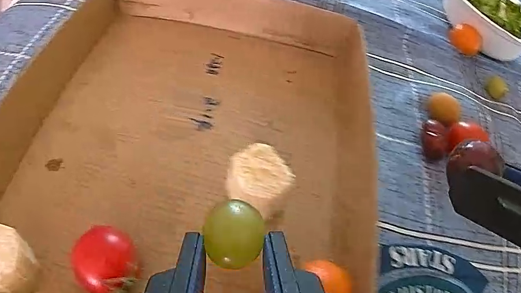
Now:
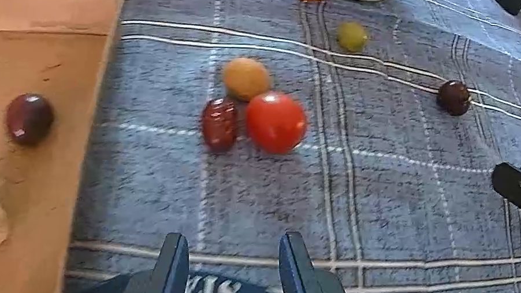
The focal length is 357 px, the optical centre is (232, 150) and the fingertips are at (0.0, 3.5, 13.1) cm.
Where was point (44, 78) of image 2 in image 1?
[285, 79]
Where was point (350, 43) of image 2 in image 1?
[496, 93]
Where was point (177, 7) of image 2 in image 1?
[377, 44]
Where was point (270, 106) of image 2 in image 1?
[467, 132]
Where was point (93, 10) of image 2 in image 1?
[327, 31]
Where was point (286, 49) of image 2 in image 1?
[459, 91]
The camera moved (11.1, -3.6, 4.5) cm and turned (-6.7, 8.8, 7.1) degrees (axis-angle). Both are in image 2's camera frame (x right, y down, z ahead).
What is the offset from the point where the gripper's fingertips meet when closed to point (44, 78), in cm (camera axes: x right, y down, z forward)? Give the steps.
Match in image 1: (285, 79)
Lens distortion: too large to triangulate
Depth by eye ~ 20.0 cm
Right of the camera ~ -11.9 cm
Down from the camera ~ -4.6 cm
From the fingertips = (right, down, depth) - fingertips = (-11.9, -4.6, 20.0) - (0.0, 3.5, 13.1) = (-11.9, -8.1, 6.9) cm
Is that point where the fingertips would close? no
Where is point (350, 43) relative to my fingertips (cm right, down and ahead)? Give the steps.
Match in image 1: (496, 93)
Lens distortion: too large to triangulate
Depth by eye ~ 25.0 cm
Right of the camera ~ 8.9 cm
Down from the camera ~ -8.1 cm
From the fingertips = (right, down, depth) - fingertips = (8.9, -8.1, 25.0) - (0.0, 3.5, 13.1) = (8.9, -11.6, 11.9) cm
Is that point where the fingertips would close? no
